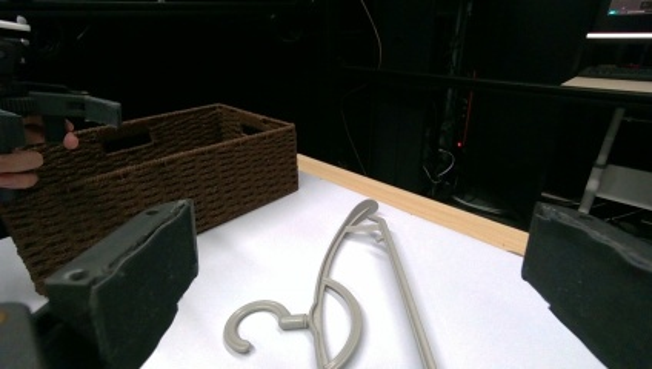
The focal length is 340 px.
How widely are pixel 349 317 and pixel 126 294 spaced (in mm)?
309

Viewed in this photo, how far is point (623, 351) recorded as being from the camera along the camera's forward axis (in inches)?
2.49

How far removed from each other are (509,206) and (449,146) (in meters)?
0.414

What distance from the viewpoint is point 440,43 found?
4.483ft

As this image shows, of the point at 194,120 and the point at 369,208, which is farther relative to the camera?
the point at 194,120

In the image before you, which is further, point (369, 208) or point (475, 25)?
point (475, 25)

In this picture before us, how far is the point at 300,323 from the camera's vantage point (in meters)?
0.331

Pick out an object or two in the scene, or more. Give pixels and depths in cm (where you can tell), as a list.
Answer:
- basket (200, 154): 45.7 cm
- hanger (305, 322)

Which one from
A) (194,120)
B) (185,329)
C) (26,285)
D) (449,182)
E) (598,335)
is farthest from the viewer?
(449,182)

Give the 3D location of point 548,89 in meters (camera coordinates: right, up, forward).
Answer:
(0.581, 0.246, 0.865)

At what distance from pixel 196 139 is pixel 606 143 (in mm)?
1559

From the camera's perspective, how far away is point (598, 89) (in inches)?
31.77

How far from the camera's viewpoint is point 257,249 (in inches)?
17.76

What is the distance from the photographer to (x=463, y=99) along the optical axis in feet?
5.307

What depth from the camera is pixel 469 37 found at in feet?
4.593

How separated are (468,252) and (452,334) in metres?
0.135

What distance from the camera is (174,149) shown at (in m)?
0.682

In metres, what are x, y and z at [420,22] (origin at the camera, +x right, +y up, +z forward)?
(0.343, 0.585, 1.201)
